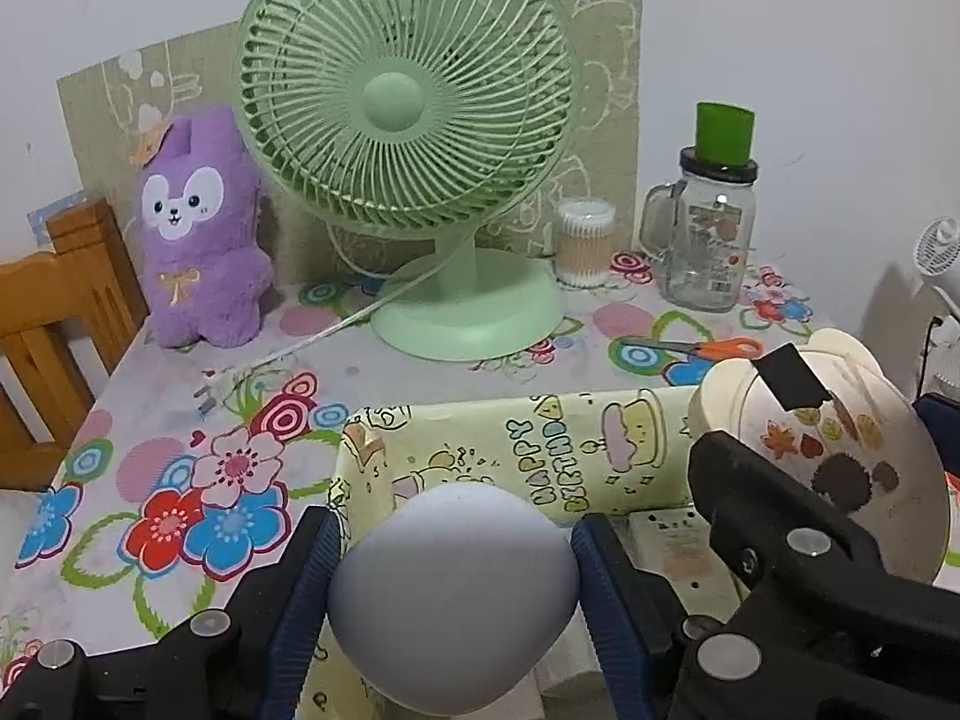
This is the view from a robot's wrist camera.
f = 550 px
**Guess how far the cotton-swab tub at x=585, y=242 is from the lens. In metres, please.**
Around 0.489m.

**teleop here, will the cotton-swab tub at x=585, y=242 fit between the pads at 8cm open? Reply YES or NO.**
YES.

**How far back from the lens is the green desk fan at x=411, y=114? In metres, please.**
I'd say 0.276m.

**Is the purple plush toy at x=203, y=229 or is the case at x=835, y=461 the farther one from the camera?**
The purple plush toy is deeper.

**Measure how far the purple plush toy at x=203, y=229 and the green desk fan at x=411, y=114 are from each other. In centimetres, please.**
Roughly 24.6cm in a straight line.

